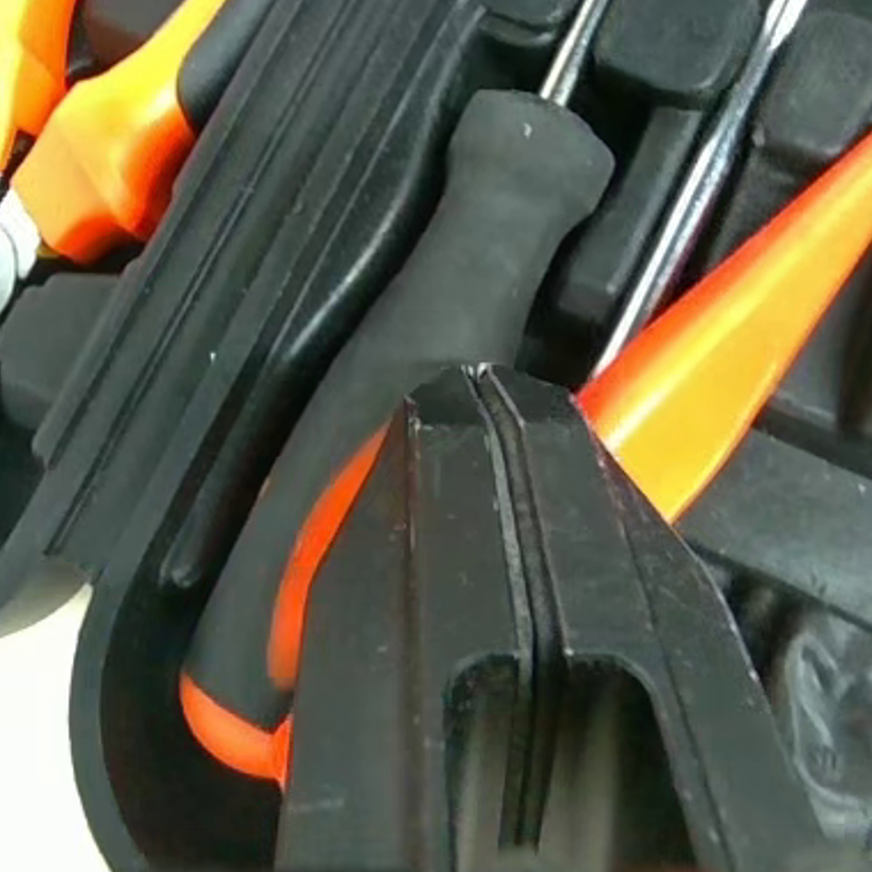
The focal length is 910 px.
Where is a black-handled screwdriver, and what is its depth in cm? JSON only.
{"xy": [528, 173], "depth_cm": 11.2}
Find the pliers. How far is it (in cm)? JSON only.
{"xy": [44, 168], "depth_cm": 12.1}
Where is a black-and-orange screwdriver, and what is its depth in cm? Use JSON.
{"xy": [691, 382], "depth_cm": 10.1}
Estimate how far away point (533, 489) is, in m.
0.070
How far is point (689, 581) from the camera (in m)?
0.065
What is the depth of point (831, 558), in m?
0.110
